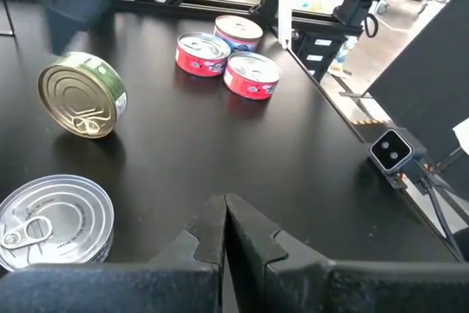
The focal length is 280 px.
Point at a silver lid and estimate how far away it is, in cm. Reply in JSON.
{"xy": [201, 44], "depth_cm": 44.9}
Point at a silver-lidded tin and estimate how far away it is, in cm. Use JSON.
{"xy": [51, 227], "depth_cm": 20.6}
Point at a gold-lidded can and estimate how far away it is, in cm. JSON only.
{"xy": [82, 89], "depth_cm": 27.7}
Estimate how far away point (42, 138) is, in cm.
29.8
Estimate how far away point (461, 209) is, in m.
1.454
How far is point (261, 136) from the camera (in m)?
0.373
